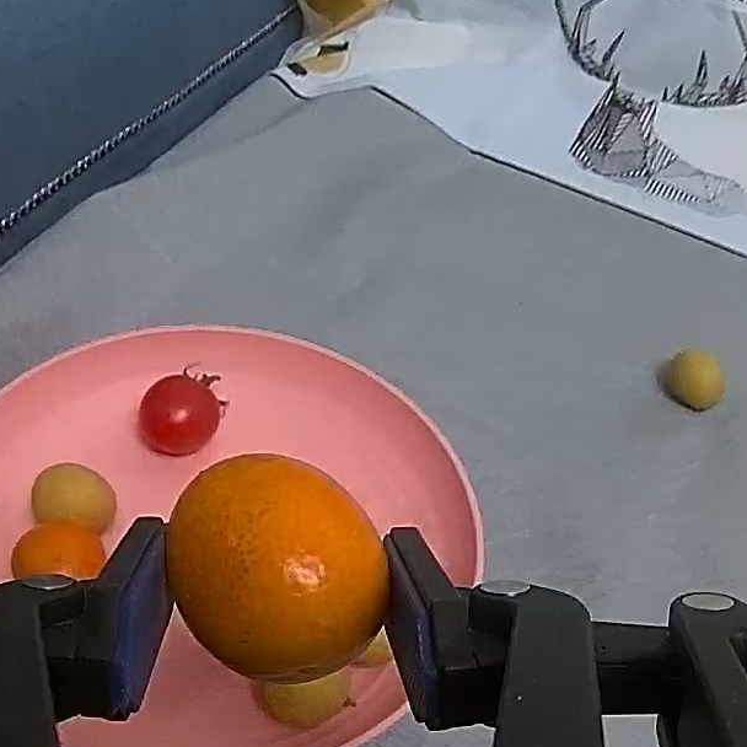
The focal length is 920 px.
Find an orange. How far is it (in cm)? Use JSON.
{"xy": [277, 573], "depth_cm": 12.3}
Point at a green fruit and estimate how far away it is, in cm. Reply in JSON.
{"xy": [693, 379], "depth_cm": 39.9}
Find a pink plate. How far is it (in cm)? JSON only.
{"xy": [304, 401], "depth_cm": 37.7}
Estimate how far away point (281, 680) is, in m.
0.127
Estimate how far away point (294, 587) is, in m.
0.122
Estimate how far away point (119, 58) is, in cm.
46.8
